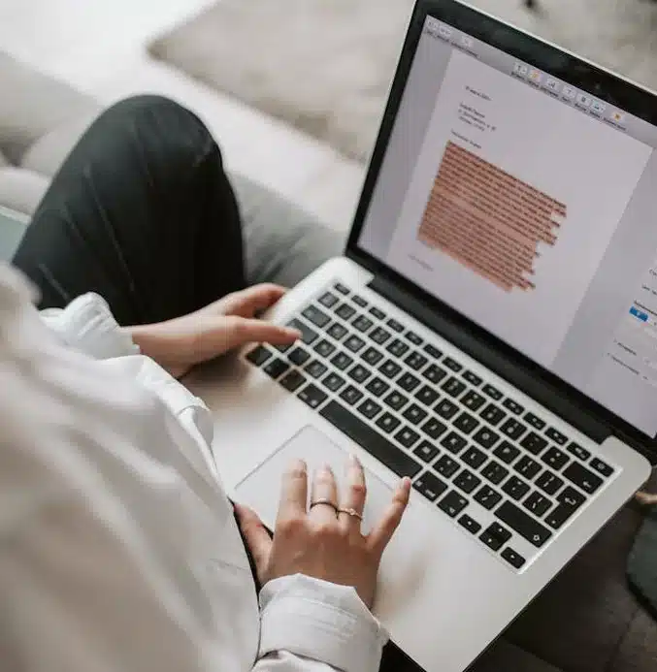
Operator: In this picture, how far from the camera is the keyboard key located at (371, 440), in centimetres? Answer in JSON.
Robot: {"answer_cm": 103.8}
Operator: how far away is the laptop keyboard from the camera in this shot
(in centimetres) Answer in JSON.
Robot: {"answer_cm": 104.2}
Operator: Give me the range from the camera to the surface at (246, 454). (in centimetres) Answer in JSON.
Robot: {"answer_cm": 103.5}
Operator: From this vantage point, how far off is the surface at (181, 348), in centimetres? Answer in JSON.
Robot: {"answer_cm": 106.2}
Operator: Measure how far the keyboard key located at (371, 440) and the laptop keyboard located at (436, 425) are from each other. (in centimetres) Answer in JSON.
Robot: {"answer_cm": 5.1}
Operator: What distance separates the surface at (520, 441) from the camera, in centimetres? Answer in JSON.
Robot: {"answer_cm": 102.9}
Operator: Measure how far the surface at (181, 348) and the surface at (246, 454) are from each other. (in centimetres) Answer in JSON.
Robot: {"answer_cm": 9.9}
